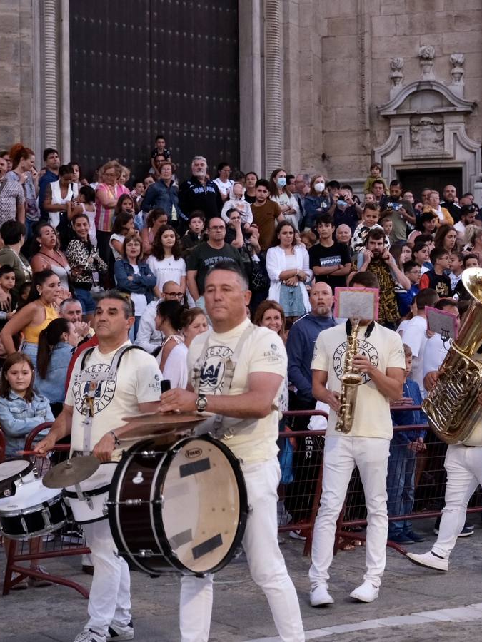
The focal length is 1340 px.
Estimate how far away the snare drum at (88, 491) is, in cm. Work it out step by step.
Endpoints: (100, 464), (100, 520)
Actual size ≈ 29.5 cm
Size in the image = 520 − 464 = 56 px
Distance = focal length × actual size ÷ size in the image = 1340 × 29.5 ÷ 56 = 705.9 cm
